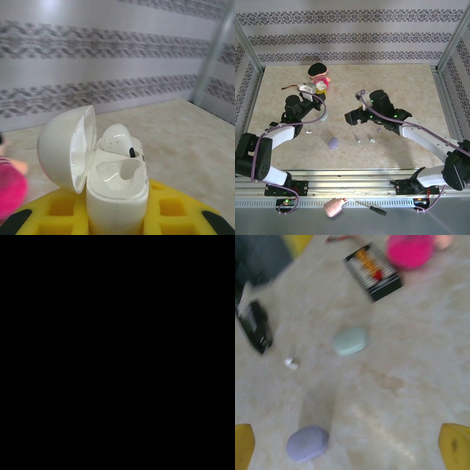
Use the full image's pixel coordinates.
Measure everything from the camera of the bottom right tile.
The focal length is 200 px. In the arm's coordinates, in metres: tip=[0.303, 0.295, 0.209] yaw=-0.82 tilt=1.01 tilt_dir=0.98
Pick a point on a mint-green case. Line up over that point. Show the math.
Mint-green case: at (350, 341)
Spot straight below the gripper: (398, 458)
Error right in the image ≈ -0.051 m
Error up in the image ≈ 0.174 m
Image right, in the arm's axes = (cos(yaw), sin(yaw)) = (cos(-0.82), sin(-0.82)) = (0.682, -0.731)
Image up, in the arm's axes = (-sin(yaw), cos(yaw)) = (0.731, 0.682)
Move = error right · image right + error up · image up = -0.051 · (0.682, -0.731) + 0.174 · (0.731, 0.682) = (0.092, 0.156) m
Goal = tip + move = (0.303, 0.295) + (0.092, 0.156) = (0.395, 0.451) m
Length of the move = √(0.092² + 0.156²) = 0.181 m
Already lined up (within 0.02 m)? 0.181 ≥ 0.02, so no
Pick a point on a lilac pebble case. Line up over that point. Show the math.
Lilac pebble case: at (307, 443)
Spot straight below the gripper: (398, 458)
Error right in the image ≈ -0.117 m
Error up in the image ≈ 0.021 m
Image right, in the arm's axes = (cos(yaw), sin(yaw)) = (cos(-0.82), sin(-0.82)) = (0.682, -0.731)
Image up, in the arm's axes = (-sin(yaw), cos(yaw)) = (0.731, 0.682)
Move = error right · image right + error up · image up = -0.117 · (0.682, -0.731) + 0.021 · (0.731, 0.682) = (-0.064, 0.100) m
Goal = tip + move = (0.303, 0.295) + (-0.064, 0.100) = (0.239, 0.395) m
Length of the move = √((-0.064)² + 0.100²) = 0.119 m
Already lined up (within 0.02 m)? 0.119 ≥ 0.02, so no
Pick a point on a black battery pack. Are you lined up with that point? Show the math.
Black battery pack: at (375, 266)
Spot straight below the gripper: (398, 458)
Error right in the image ≈ 0.006 m (as if seen from straight overhead; perspective puts the point's pixel left of the landing spot)
Error up in the image ≈ 0.338 m
Image right, in the arm's axes = (cos(yaw), sin(yaw)) = (cos(-0.82), sin(-0.82)) = (0.682, -0.731)
Image up, in the arm's axes = (-sin(yaw), cos(yaw)) = (0.731, 0.682)
Move = error right · image right + error up · image up = 0.006 · (0.682, -0.731) + 0.338 · (0.731, 0.682) = (0.251, 0.226) m
Goal = tip + move = (0.303, 0.295) + (0.251, 0.226) = (0.554, 0.521) m
Length of the move = √(0.251² + 0.226²) = 0.338 m
Lined up (within 0.02 m)? 0.338 ≥ 0.02, so no
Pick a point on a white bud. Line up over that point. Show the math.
White bud: at (290, 363)
Spot straight below the gripper: (398, 458)
Error right in the image ≈ -0.175 m
Error up in the image ≈ 0.164 m
Image right, in the arm's axes = (cos(yaw), sin(yaw)) = (cos(-0.82), sin(-0.82)) = (0.682, -0.731)
Image up, in the arm's axes = (-sin(yaw), cos(yaw)) = (0.731, 0.682)
Move = error right · image right + error up · image up = -0.175 · (0.682, -0.731) + 0.164 · (0.731, 0.682) = (0.001, 0.240) m
Goal = tip + move = (0.303, 0.295) + (0.001, 0.240) = (0.304, 0.535) m
Length of the move = √(0.001² + 0.240²) = 0.240 m
Already lined up (within 0.02 m)? 0.240 ≥ 0.02, so no
